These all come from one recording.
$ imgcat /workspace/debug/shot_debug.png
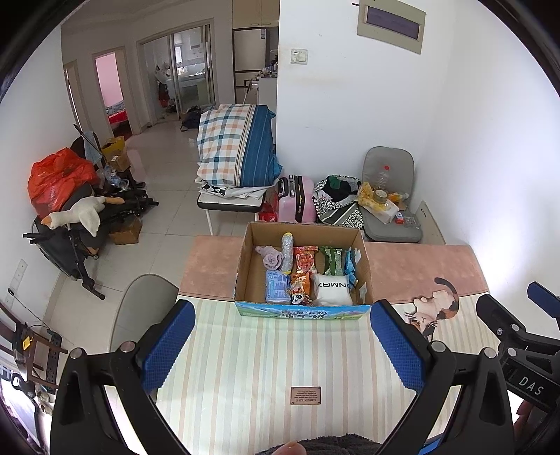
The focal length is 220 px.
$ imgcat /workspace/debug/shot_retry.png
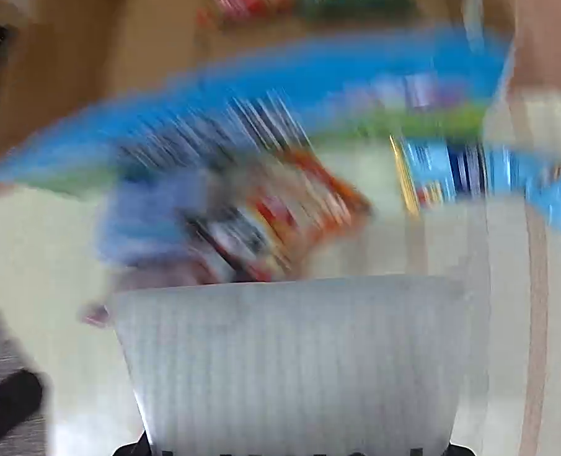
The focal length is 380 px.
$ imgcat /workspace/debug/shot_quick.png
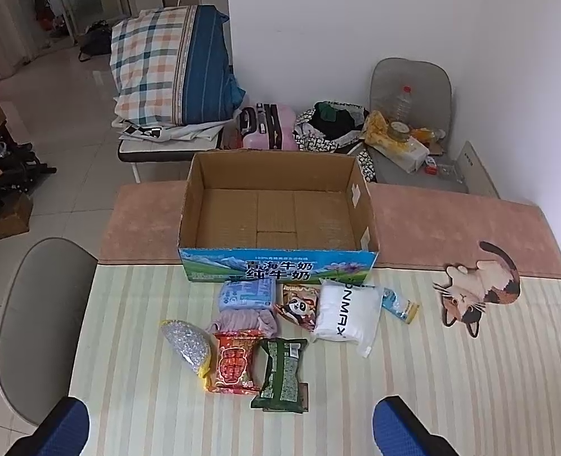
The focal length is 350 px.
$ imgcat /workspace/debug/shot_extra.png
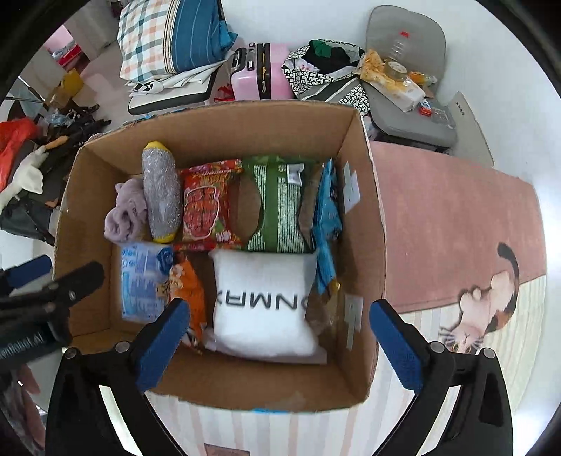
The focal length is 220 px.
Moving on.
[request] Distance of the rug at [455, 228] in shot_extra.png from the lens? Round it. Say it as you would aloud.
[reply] twenty-five centimetres
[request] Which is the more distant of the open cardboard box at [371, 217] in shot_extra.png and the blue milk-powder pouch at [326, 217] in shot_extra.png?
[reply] the blue milk-powder pouch
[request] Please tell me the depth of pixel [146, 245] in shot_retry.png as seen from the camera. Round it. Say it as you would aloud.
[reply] thirty centimetres
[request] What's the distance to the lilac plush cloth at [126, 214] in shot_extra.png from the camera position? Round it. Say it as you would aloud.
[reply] twenty centimetres
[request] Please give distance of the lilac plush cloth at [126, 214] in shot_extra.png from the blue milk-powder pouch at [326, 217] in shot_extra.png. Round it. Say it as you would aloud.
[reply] twenty-two centimetres
